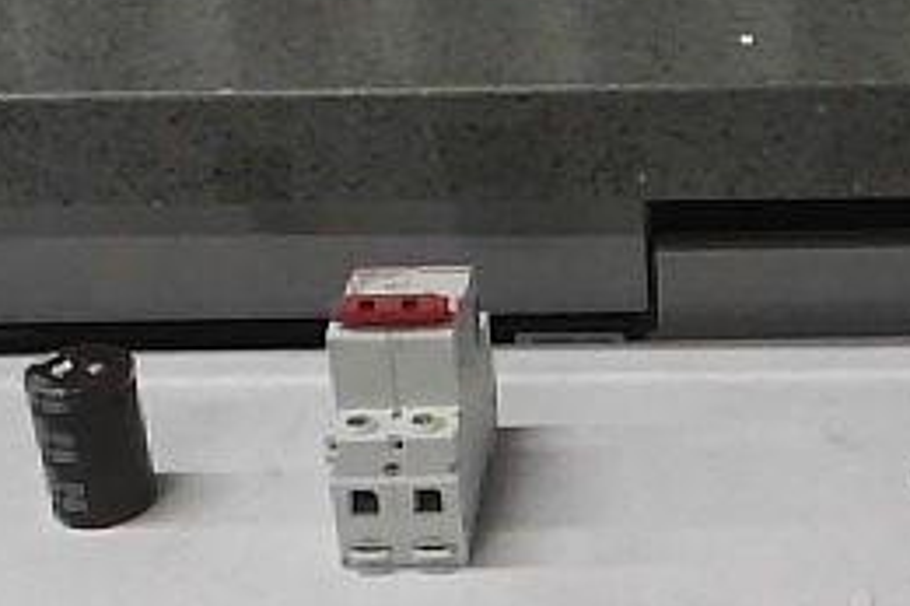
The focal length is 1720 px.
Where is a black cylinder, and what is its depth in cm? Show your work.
Pixel: (85, 439)
Endpoints: (73, 346), (108, 525)
Span in pixels = √((108 − 73)² + (525 − 346)²) = 182 px
Physical span ≈ 5.3 cm
Distance from the camera = focal length × physical span ÷ span in pixels = 1720 × 5.3 ÷ 182 = 50.1 cm
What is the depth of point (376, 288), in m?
0.476
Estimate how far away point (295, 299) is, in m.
0.596
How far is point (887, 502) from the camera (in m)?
0.500
